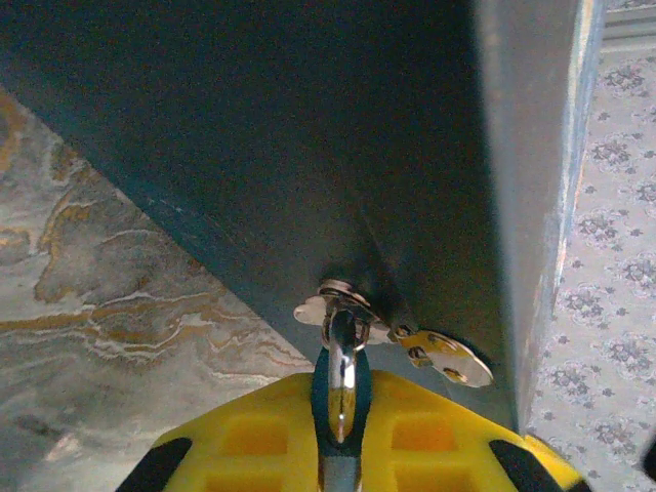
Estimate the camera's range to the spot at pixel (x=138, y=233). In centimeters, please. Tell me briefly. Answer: 8.6cm.
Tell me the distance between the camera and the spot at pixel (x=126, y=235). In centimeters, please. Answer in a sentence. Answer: I'd say 8.4cm.
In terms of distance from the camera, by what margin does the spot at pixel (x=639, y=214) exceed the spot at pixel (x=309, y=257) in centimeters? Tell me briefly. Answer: About 49.7cm further away.
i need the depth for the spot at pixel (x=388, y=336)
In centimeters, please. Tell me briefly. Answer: 9.4cm.
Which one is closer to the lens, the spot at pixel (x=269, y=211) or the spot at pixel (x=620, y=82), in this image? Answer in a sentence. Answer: The spot at pixel (x=269, y=211) sits closer.
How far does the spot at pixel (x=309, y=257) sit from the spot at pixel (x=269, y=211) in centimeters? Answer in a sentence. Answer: The distance is about 1.3cm.
